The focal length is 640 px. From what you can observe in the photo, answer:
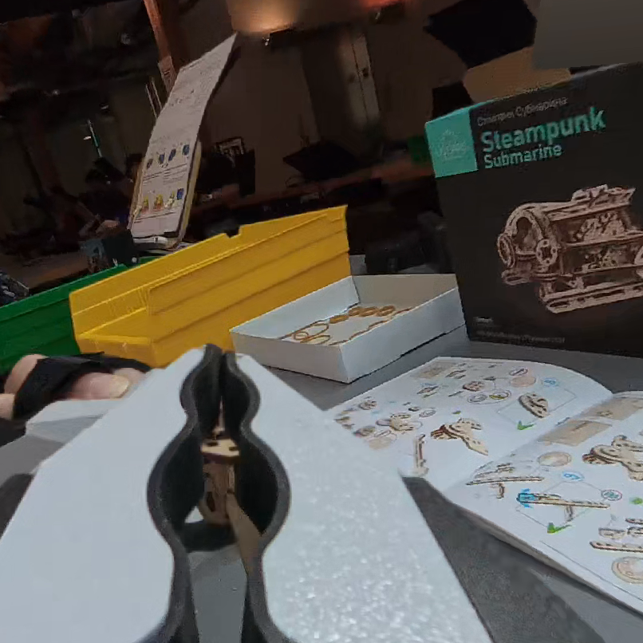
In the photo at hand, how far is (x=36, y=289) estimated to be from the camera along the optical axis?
1.73 m

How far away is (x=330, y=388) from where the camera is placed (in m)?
0.53

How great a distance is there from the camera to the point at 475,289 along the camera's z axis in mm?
531

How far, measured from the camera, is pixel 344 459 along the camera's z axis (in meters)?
0.10

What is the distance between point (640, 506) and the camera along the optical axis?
0.29m

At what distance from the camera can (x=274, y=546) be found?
7.9cm

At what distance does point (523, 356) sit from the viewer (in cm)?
49.3

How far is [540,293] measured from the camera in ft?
1.59
